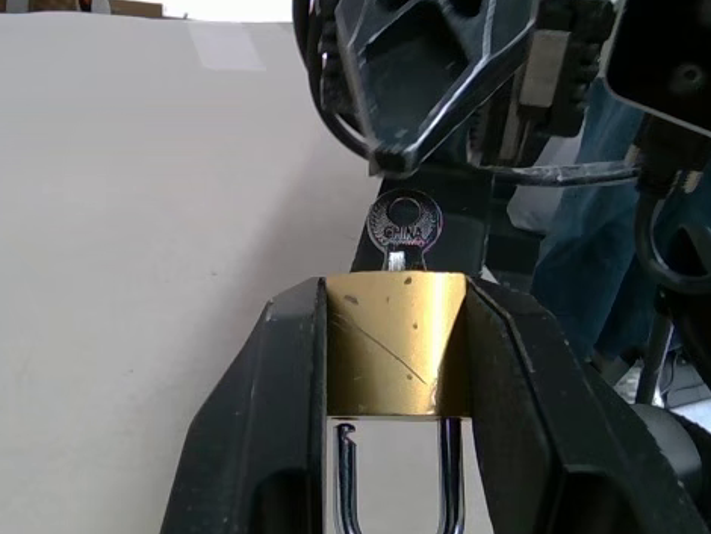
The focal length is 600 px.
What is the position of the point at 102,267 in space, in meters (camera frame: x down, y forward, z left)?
(0.000, 0.295, 0.128)

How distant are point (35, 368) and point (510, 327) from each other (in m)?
0.224

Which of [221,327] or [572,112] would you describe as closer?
[572,112]

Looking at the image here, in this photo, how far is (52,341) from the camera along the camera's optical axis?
0.832ft

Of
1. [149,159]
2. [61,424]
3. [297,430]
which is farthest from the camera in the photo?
[149,159]

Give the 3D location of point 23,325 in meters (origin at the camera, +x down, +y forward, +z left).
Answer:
(0.027, 0.257, 0.147)

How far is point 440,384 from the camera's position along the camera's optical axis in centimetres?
9.2

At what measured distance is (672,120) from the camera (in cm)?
15.2

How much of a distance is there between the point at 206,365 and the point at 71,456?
0.211 ft

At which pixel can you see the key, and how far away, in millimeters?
[401, 226], 124 millimeters

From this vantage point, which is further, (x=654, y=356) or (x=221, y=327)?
(x=654, y=356)

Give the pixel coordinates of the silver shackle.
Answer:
[395, 509]

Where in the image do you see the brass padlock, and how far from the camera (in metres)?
(395, 345), 0.092 metres

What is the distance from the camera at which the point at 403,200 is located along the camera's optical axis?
12.8cm

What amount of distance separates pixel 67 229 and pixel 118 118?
132mm

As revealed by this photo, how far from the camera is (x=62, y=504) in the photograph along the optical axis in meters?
0.200

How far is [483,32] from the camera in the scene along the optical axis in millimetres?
83

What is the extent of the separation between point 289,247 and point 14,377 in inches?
5.91

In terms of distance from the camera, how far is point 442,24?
86 millimetres

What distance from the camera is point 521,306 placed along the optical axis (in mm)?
87
